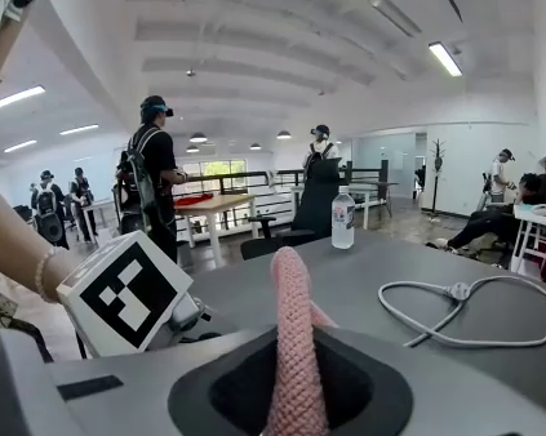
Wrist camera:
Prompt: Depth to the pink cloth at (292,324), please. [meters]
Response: Close to 0.084 meters.

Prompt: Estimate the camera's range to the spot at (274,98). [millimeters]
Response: Its depth is about 4966 millimeters.

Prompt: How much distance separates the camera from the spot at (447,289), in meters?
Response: Looks like 0.297 meters.

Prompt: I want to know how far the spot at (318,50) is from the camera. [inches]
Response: Maybe 131.3 inches.

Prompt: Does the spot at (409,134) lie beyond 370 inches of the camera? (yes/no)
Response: No

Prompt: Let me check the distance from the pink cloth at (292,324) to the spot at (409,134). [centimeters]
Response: I get 602.9 centimeters.

